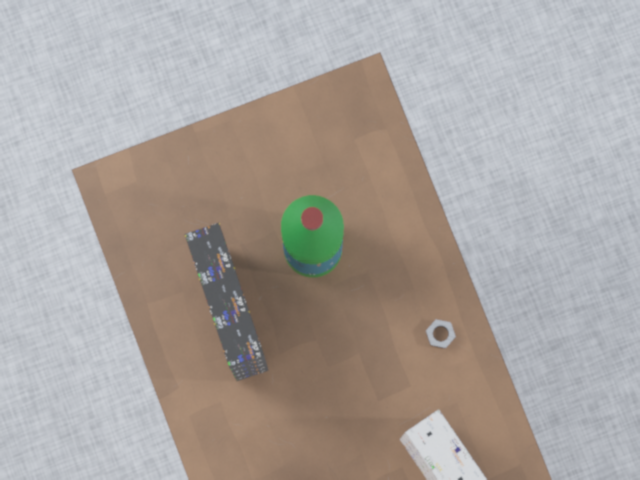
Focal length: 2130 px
[request] I'd like to know the distance between the bottle at (312,235) and the box at (226,302).
[reply] 0.15 m
[request] How far is it from the nut at (446,327) over to point (295,421)?
[reply] 0.26 m
[request] Under 1 m from the camera, point (207,236)? Reply YES or NO.
[reply] NO
[request] What's the camera's distance to the nut at (446,327)?
[reply] 3.16 m
